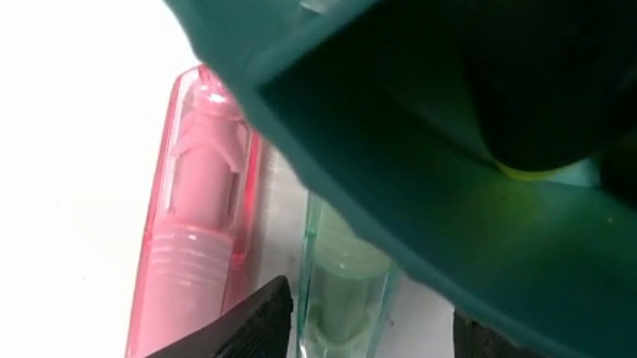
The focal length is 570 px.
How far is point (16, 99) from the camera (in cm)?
13.0
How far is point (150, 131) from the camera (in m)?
0.134
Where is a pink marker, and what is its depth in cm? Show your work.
Location: (203, 194)
Endpoints: (148, 212), (250, 228)
Apparent size = sqrt((250 - 148)^2 + (228 - 212)^2) = 103 px
Physical size ≈ 2.4 cm
Distance from the camera = focal length * physical size / apparent size = 570 * 2.4 / 103 = 13.3 cm
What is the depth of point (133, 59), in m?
0.128
